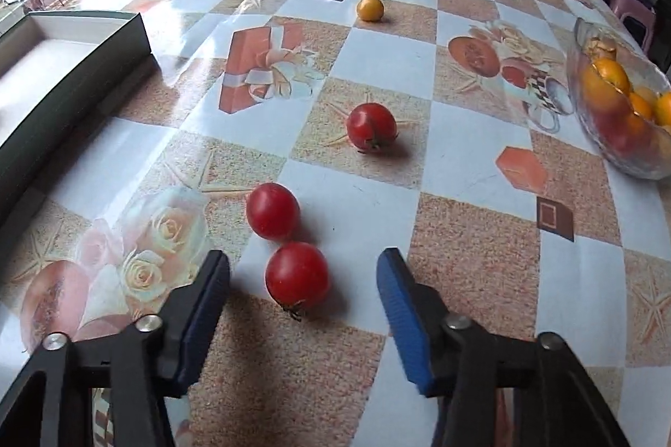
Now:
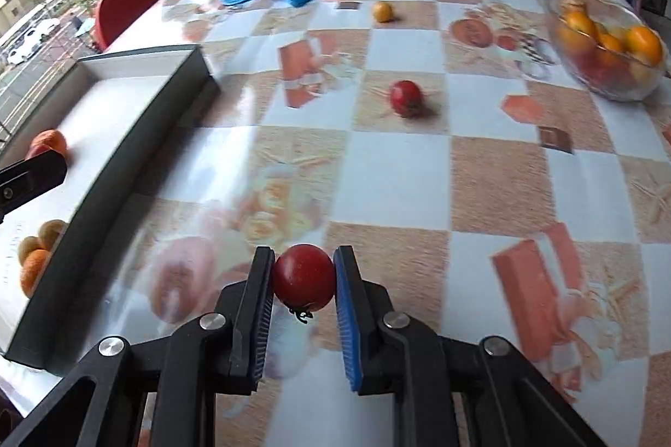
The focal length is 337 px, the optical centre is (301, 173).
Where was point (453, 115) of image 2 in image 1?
[429, 161]
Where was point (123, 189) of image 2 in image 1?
[18, 181]
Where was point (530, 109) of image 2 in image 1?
[532, 170]
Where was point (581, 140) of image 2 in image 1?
[586, 224]
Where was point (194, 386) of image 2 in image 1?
on the gripper
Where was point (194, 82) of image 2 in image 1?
[126, 59]
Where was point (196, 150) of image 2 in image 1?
[103, 146]
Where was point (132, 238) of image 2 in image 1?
[17, 244]
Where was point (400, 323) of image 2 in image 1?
on the gripper
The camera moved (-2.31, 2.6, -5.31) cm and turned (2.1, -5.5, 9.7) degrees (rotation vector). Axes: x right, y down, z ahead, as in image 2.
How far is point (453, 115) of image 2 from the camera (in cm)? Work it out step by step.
Same point in image 1: (429, 161)
Lens distortion: too large to triangulate
Depth by eye ≈ 20.1 cm
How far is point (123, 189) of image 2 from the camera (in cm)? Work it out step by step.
Same point in image 1: (18, 181)
Lens distortion: too large to triangulate
Depth by eye ≈ 21.5 cm
